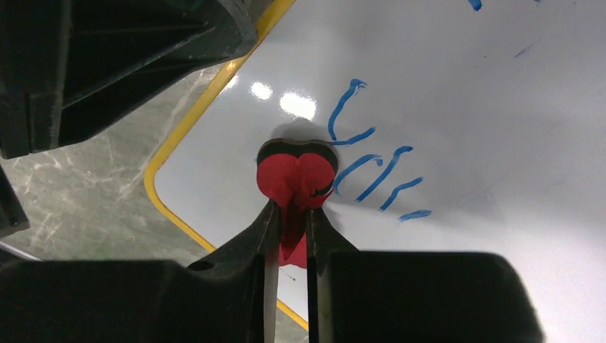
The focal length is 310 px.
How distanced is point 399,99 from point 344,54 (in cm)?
2.9

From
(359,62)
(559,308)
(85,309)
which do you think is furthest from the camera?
(559,308)

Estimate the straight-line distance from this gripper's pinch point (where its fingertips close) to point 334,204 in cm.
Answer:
2.4

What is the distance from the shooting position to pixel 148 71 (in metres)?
0.097

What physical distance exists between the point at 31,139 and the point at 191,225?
134 mm

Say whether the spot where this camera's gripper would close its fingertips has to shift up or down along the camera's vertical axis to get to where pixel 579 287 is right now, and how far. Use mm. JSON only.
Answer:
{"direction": "down", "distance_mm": 41}

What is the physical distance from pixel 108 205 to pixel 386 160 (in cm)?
18.7

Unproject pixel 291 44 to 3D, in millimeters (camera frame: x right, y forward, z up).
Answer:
(-7, 130, 53)

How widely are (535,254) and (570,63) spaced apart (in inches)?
3.59

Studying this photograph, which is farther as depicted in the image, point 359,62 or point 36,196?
point 36,196

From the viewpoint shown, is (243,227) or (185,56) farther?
(243,227)

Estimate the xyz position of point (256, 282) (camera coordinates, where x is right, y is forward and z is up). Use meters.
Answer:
(-0.012, 0.071, -0.026)

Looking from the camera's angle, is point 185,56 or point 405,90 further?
point 405,90

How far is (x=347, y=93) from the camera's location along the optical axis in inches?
5.24

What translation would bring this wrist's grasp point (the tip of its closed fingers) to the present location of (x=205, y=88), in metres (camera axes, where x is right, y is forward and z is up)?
(-0.044, 0.001, 0.058)

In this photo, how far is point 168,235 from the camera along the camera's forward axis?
0.211 meters

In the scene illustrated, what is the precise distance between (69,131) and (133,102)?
1.9 centimetres

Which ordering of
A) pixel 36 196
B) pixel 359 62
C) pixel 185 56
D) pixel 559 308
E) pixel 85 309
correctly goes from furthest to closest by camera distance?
pixel 36 196 > pixel 559 308 > pixel 359 62 > pixel 185 56 > pixel 85 309

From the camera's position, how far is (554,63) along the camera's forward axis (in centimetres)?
11.1

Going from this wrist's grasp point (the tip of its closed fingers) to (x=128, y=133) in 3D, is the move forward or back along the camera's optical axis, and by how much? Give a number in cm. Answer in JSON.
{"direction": "forward", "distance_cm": 2.6}

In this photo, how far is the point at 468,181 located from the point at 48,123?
0.149m

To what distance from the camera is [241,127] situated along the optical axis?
153 millimetres

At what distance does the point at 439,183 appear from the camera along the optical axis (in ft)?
0.471

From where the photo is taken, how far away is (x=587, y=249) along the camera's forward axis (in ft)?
0.472

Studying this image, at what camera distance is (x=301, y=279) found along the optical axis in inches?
7.79

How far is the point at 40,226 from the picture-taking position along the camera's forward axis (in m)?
0.241

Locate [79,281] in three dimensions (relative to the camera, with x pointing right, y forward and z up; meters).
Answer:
(-0.024, 0.032, -0.012)
